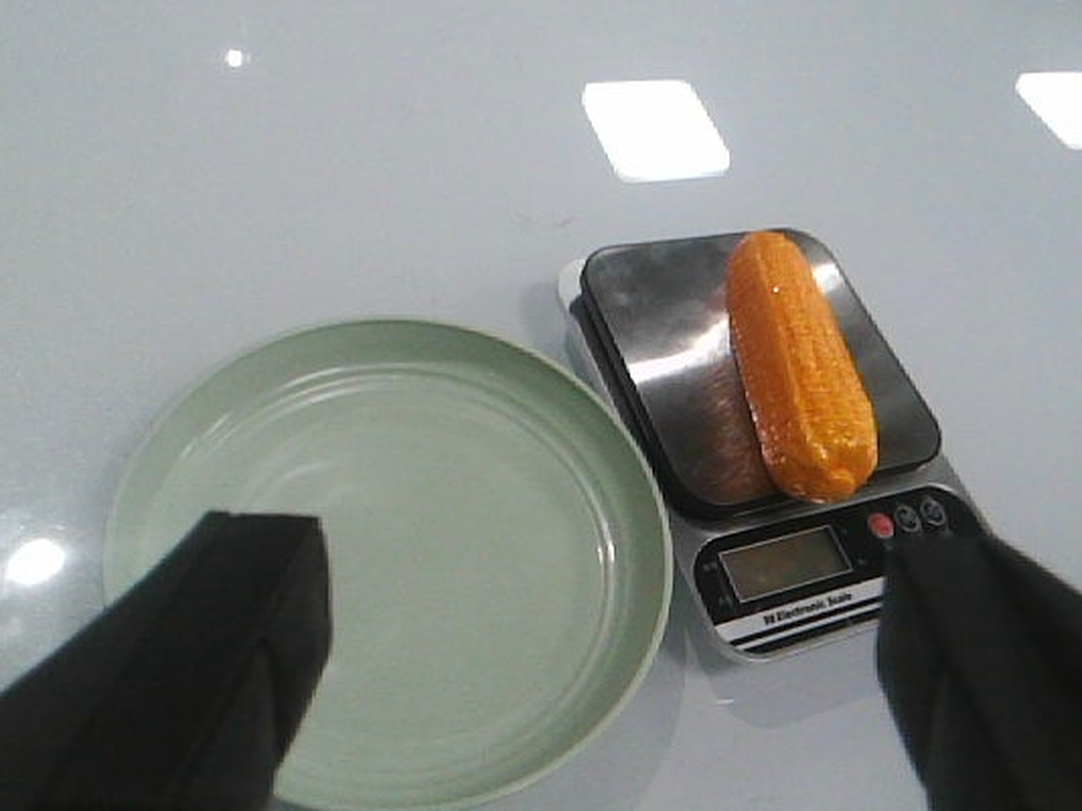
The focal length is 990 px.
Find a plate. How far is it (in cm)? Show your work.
Location: (491, 511)
Edges: (236, 360), (572, 753)
Span in pixels = sqrt((572 - 236)**2 + (753 - 360)**2) = 517 px
True span ~ 19.1 cm
Distance from the camera = focal length * true span / span in pixels = 990 * 19.1 / 517 = 36.6 cm
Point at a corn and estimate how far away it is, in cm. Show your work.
Location: (811, 406)
Edges: (742, 381), (847, 351)
Span in pixels = sqrt((847 - 742)**2 + (381 - 351)**2) = 109 px
True span ~ 4.4 cm
Distance from the camera = focal length * true span / span in pixels = 990 * 4.4 / 109 = 40.0 cm
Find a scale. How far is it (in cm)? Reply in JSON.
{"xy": [785, 572], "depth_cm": 39.5}
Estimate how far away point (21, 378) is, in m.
0.384
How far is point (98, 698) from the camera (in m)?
0.079
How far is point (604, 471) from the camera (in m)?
0.406
